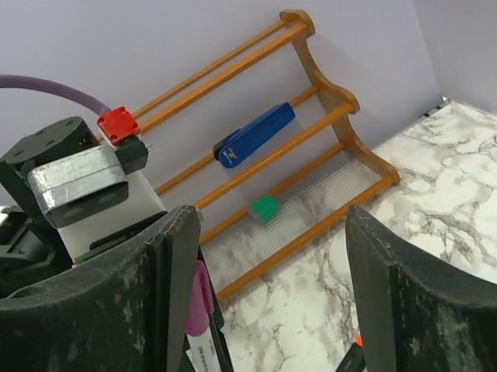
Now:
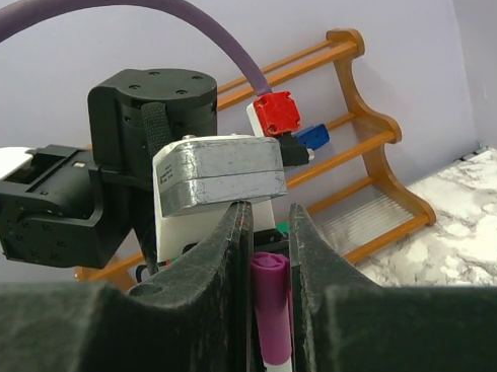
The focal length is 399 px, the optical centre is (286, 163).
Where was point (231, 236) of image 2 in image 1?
on the gripper
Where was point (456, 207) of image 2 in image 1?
[419, 164]
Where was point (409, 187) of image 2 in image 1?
[376, 149]
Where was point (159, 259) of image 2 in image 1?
moved
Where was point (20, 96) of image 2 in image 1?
out of view
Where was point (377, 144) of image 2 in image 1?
[341, 115]
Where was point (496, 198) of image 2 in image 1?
[454, 151]
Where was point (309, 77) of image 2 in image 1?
[270, 58]
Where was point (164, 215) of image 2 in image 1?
moved
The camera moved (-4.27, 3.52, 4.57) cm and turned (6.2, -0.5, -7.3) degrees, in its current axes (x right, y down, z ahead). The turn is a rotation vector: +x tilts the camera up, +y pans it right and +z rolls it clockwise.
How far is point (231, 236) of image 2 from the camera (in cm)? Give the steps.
Match in image 1: it moves with the camera, so can't triangulate
Depth by eye ≈ 10.7 cm
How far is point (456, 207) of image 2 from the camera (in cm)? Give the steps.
Match in image 1: (419, 164)
Lens distortion: small
With the camera's turn undone = (419, 164) rotated by (-6.2, 0.5, 7.3) degrees = (420, 225)
Disparity in x = 420 - 456 = -36 px
Pixels from centre = 420 - 286 = 134 px
Depth = (focal length × move right - pixels from centre × move ahead) / disparity = (399 × (-4.27) - 134 × 4.57) / (-36) = (-1703.73 - 612.38) / (-36) = -2316.11 / (-36) = 64.3 cm
